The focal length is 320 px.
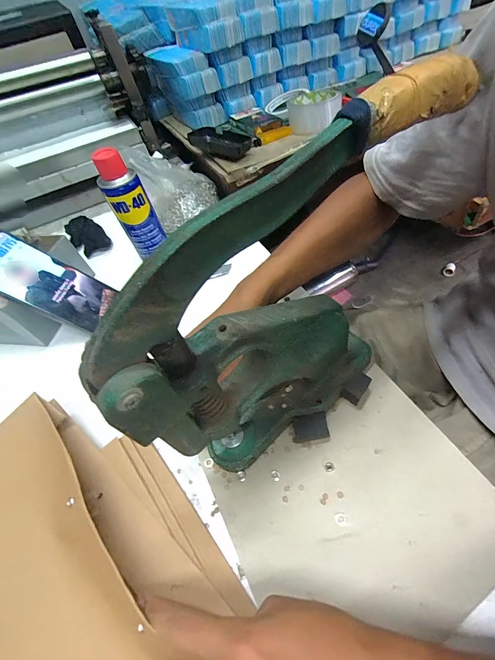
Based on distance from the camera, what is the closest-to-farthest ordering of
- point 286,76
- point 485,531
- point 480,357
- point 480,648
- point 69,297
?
1. point 480,648
2. point 485,531
3. point 480,357
4. point 69,297
5. point 286,76

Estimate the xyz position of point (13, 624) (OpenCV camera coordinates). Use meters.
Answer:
(-0.172, 0.215, 0.283)

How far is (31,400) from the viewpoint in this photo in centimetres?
33.5

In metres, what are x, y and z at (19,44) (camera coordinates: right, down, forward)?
(-0.492, -0.628, 0.669)

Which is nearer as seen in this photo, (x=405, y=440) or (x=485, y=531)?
(x=485, y=531)

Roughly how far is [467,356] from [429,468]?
188mm

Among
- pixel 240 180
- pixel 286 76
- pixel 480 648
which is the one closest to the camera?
pixel 480 648

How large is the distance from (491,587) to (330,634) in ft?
0.450

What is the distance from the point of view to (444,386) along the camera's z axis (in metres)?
0.421

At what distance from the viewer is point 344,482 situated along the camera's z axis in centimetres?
29.6

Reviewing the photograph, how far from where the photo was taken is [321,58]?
0.582 m

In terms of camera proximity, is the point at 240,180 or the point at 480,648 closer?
the point at 480,648

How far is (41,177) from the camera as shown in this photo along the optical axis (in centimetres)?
54.4

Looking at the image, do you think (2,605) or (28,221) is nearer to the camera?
(2,605)

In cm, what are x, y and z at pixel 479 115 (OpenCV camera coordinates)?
(19.6, -18.2, 23.0)

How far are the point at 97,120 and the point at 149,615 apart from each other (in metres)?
0.714

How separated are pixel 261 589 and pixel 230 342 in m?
0.205

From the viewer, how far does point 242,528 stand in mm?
295

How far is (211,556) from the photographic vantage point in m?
0.288

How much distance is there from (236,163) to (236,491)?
44.6 centimetres

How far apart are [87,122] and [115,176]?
30.0 cm

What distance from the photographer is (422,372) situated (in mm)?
427

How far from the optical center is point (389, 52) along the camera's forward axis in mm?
626
